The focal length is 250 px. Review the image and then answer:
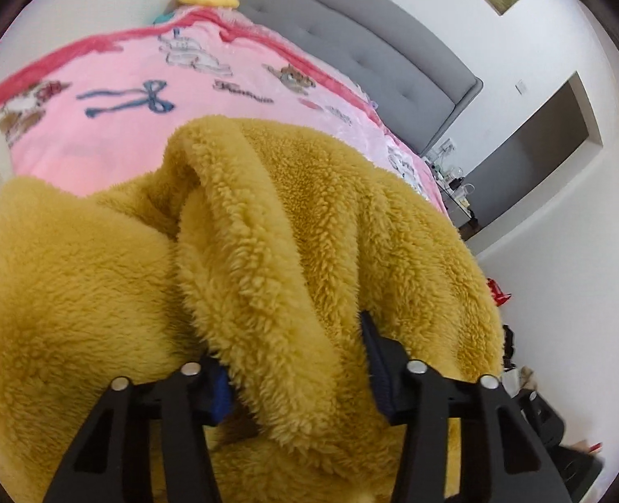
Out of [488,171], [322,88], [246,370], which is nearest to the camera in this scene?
[246,370]

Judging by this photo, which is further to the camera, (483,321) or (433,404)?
(483,321)

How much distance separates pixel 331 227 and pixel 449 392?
0.079m

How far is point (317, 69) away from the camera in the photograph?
816 mm

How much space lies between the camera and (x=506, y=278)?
5.586 feet

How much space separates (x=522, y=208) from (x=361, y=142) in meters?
2.054

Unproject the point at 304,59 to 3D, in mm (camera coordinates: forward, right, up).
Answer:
(793, -17, 768)

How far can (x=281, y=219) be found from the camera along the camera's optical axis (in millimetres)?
95

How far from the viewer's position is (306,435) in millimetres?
72

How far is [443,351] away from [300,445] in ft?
0.228

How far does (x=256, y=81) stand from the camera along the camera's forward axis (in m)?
0.556

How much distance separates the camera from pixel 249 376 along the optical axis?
0.255 ft

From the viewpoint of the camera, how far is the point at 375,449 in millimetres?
68

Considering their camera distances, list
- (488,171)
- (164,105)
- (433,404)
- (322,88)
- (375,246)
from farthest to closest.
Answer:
(488,171), (322,88), (164,105), (375,246), (433,404)

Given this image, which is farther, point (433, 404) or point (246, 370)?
point (246, 370)

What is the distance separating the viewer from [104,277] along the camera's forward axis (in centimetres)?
7.6

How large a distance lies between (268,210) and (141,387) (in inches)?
3.14

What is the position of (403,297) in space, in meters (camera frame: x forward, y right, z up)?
(0.102, 0.040, -0.020)

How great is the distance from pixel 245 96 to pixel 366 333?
21.92 inches

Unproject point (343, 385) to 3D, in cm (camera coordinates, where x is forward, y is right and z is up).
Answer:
(8.5, 1.3, -5.0)

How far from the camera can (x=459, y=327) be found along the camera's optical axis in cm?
9.6

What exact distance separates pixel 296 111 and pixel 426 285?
0.583m

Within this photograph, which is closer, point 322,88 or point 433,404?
point 433,404
